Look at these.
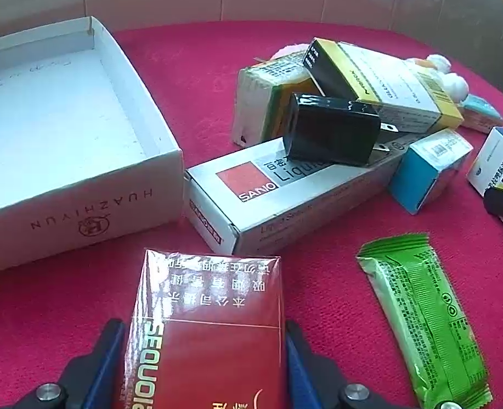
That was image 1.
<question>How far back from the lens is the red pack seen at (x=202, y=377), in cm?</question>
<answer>8.9 cm</answer>
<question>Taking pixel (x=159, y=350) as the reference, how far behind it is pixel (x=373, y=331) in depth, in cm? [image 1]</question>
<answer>4.6 cm</answer>
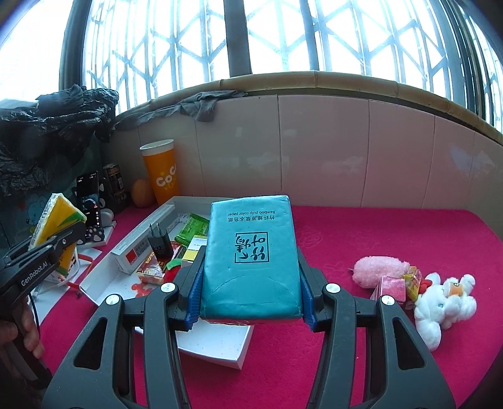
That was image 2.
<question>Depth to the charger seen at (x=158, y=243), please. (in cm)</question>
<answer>26.1 cm</answer>
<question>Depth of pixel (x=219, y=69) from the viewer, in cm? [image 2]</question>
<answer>53.7 cm</answer>
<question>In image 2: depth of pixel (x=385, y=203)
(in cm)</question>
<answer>38.8 cm</answer>
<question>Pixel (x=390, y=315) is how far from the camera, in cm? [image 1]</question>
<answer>13.8 cm</answer>
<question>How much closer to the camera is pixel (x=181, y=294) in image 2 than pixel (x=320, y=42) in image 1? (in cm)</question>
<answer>11.9 cm</answer>
